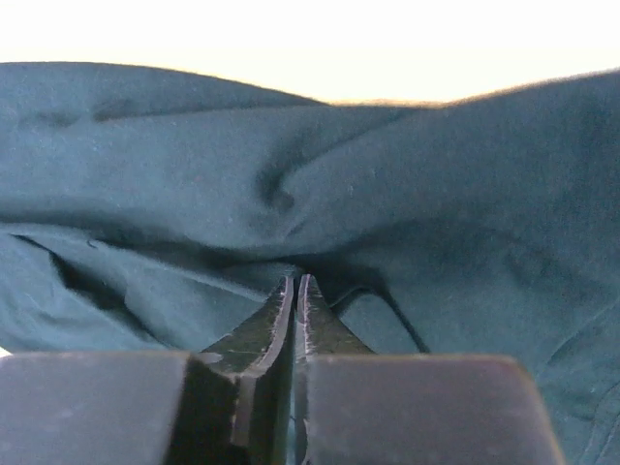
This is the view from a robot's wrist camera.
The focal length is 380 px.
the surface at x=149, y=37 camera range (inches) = 7
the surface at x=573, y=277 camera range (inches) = 5
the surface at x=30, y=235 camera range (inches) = 9
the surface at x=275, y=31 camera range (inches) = 6
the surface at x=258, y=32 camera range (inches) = 6
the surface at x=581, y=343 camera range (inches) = 6
